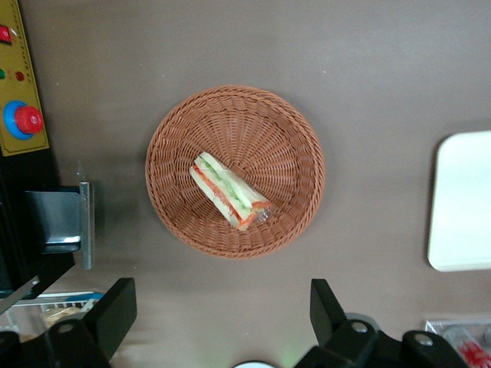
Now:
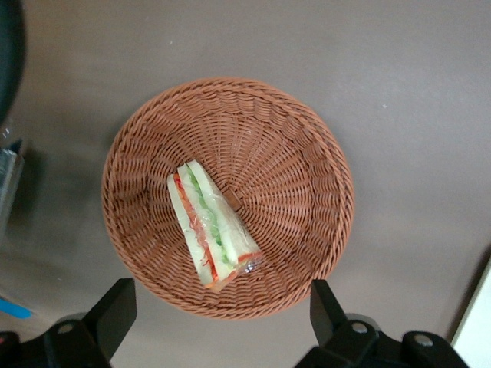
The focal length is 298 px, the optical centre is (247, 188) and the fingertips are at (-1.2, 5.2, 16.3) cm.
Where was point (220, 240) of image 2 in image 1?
[236, 196]
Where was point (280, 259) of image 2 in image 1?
[285, 204]
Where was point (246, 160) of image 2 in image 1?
[239, 140]
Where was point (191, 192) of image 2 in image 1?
[208, 173]
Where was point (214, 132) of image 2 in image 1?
[211, 128]
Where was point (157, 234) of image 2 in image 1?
[194, 212]
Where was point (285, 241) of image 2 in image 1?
[285, 189]
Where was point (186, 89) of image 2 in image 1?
[184, 105]
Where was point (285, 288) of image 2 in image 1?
[294, 221]
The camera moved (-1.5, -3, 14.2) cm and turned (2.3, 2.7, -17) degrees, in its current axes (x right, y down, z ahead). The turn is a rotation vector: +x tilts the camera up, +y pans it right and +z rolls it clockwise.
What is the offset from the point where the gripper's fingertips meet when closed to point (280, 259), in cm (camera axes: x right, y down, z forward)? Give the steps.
Same point in image 1: (285, 204)
Lens distortion: small
Corrected for the turn = (285, 204) rotated by (-2.3, -2.7, 17) degrees = (263, 224)
Disparity in y = 224 - 259 = -35 px
Pixels from centre = 224 - 188 = 36 px
Depth = (focal length × move down - pixels from centre × move ahead) / disparity = (298 × (-3) - 36 × 14.2) / (-35) = (-894 - 511.2) / (-35) = -1405.2 / (-35) = 40.1 cm
Right of the camera = (x - centre x) × depth / focal length = (280 - 247) × 40.1 / 298 = 4.4 cm
Down from the camera = (y - centre y) × depth / focal length = (259 - 188) × 40.1 / 298 = 9.6 cm
From the fingertips = (right, down, depth) - fingertips = (4.4, 9.6, 40.1) - (-1.2, 5.2, 16.3) = (5.6, 4.4, 23.8) cm
If I closed now, would that point be between the fingertips? no
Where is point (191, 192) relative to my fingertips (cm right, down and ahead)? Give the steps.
Same point in image 1: (208, 173)
Lens distortion: small
Corrected for the turn = (208, 173) rotated by (-2.3, -2.7, 17) degrees = (198, 172)
Disparity in y = 172 - 192 = -20 px
Pixels from centre = 172 - 188 = -16 px
Depth = (focal length × move down - pixels from centre × move ahead) / disparity = (298 × (-3) - (-16) × 14.2) / (-20) = (-894 - (-227.2)) / (-20) = -666.8 / (-20) = 33.3 cm
Right of the camera = (x - centre x) × depth / focal length = (191 - 247) × 33.3 / 298 = -6.3 cm
Down from the camera = (y - centre y) × depth / focal length = (192 - 188) × 33.3 / 298 = 0.4 cm
From the fingertips = (right, down, depth) - fingertips = (-6.3, 0.4, 33.3) - (-1.2, 5.2, 16.3) = (-5.1, -4.8, 17.0) cm
If I closed now, would that point be between the fingertips? no
